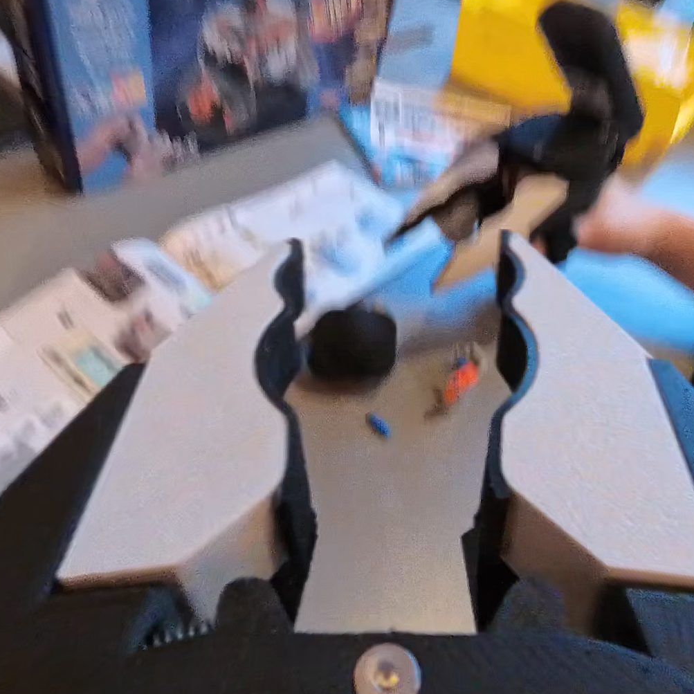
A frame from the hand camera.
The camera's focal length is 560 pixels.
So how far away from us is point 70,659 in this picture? around 6.2 centimetres
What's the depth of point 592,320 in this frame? around 9.7 centimetres
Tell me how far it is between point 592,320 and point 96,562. around 8.3 centimetres
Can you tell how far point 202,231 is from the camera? around 40.4 centimetres
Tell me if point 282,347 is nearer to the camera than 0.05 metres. no
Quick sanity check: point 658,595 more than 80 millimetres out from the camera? no
